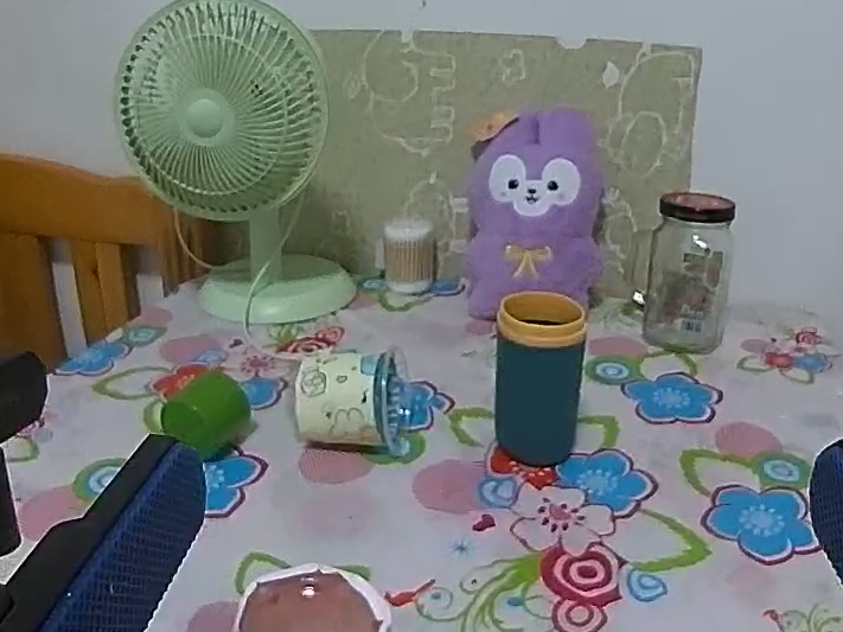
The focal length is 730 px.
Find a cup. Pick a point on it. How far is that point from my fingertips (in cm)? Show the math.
Where the fingertips would meet: at (512, 437), depth ≈ 12.9 cm
Cup: at (541, 327), depth ≈ 45.7 cm
Ahead = object depth - fingertip depth = 45.7 - 12.9 = 32.8 cm
Right of the fingertips ≈ 2.1 cm
Down from the fingertips ≈ 2.1 cm
Straight-line distance = sqrt(ahead^2 + right^2 + down^2) = sqrt(32.8^2 + 2.1^2 + 2.1^2) = 32.9 cm
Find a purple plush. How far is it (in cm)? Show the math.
Pixel: (534, 178)
Edge pixels: (471, 212), (597, 214)
Size in pixels = sqrt((597 - 471)^2 + (214 - 212)^2) = 126 px
Real size ≈ 12.7 cm
Depth = focal length * real size / size in pixels = 730 * 12.7 / 126 = 73.6 cm
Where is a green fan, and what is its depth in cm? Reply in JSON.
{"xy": [217, 81], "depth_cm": 60.6}
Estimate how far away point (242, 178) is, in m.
0.640
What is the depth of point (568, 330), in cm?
46.2
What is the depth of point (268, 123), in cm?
62.5
